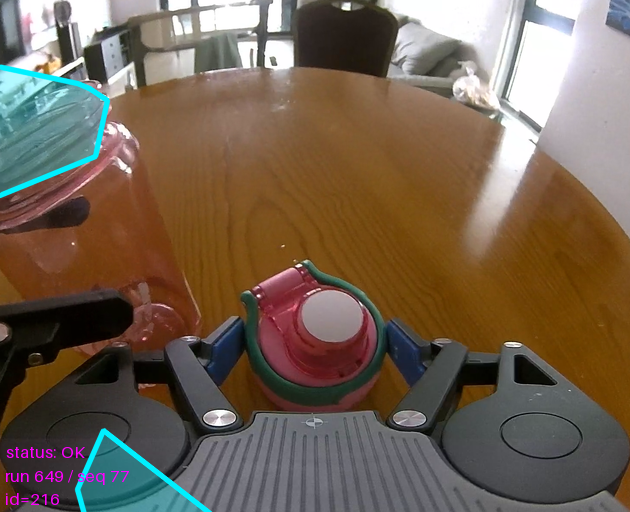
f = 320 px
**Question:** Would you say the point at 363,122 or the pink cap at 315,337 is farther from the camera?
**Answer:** point at 363,122

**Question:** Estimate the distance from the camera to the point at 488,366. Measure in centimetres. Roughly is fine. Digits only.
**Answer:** 8

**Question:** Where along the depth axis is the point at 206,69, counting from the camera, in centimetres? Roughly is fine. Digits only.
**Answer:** 79

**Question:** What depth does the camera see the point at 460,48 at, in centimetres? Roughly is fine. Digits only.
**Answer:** 153

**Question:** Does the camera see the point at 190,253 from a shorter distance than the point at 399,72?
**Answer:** yes

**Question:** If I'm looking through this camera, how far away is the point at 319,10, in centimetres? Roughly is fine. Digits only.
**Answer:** 90

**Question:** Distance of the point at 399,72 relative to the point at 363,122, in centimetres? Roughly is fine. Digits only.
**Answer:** 168

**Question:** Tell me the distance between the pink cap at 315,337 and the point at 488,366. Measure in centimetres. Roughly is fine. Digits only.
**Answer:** 6

